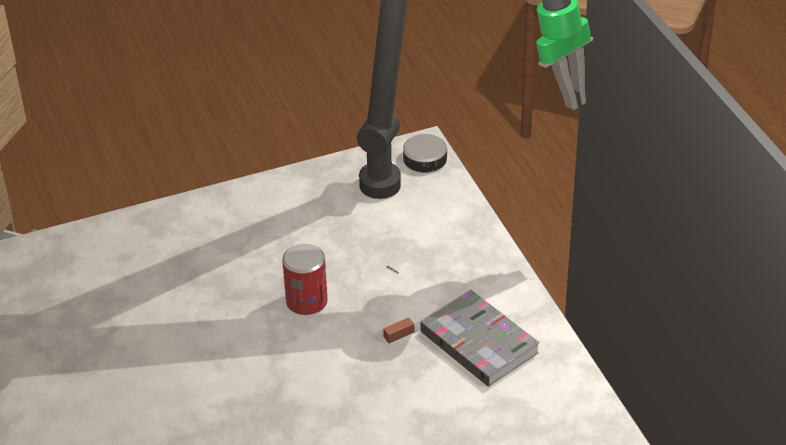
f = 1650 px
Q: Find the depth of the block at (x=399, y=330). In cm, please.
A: About 284 centimeters from the camera.
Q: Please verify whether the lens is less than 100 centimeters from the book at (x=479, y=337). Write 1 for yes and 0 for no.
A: 0
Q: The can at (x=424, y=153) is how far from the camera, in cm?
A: Approximately 317 centimeters.
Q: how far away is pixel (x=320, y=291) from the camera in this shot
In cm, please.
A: The camera is 287 centimeters from pixel (x=320, y=291).
